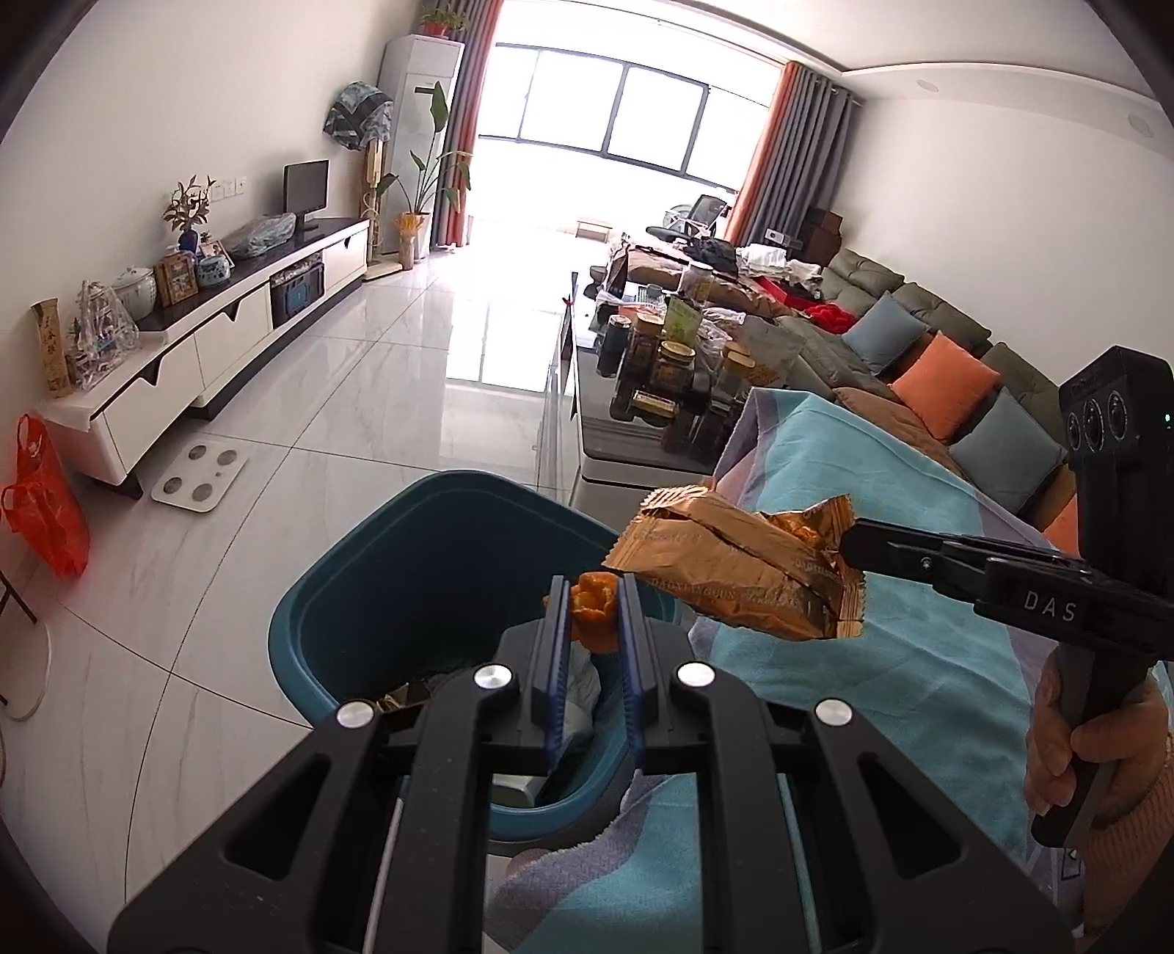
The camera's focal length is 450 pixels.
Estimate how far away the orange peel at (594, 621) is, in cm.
13.2
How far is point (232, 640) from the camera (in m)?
0.666
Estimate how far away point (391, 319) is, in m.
1.977
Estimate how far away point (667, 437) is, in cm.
91.8
